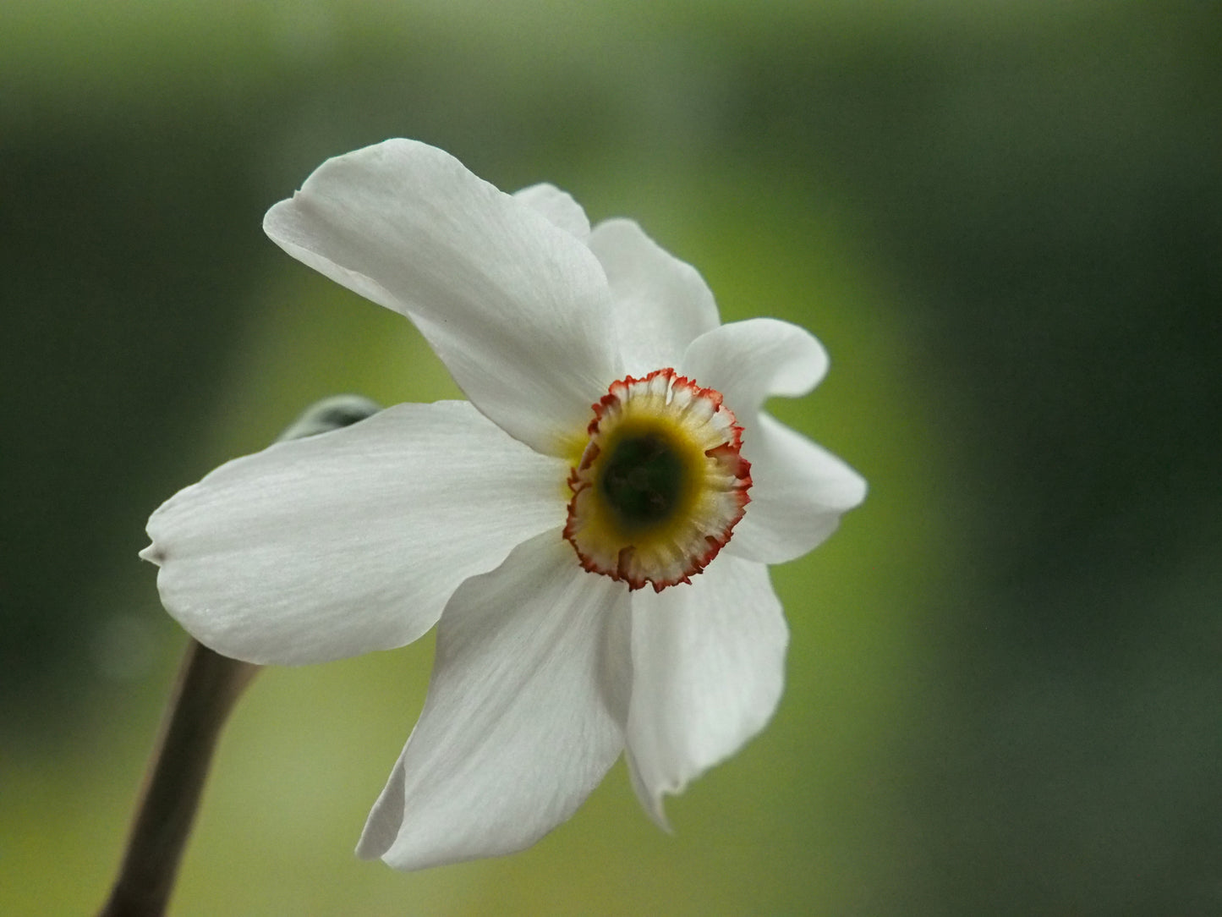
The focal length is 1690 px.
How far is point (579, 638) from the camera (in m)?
0.111
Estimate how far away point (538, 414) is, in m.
0.110
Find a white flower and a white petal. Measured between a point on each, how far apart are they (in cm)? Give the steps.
White flower: at (519, 507), depth ≈ 11.2 cm
White petal: at (347, 533), depth ≈ 10.6 cm
Offset in the image plane ≈ 1.1 cm
Depth offset = 11.2 - 10.6 = 0.6 cm
Straight-line distance = √(offset in the image plane² + depth offset²) = √(1.1² + 0.6²) = 1.3 cm
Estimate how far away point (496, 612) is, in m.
0.109
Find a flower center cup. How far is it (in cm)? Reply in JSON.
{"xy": [658, 482], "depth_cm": 11.8}
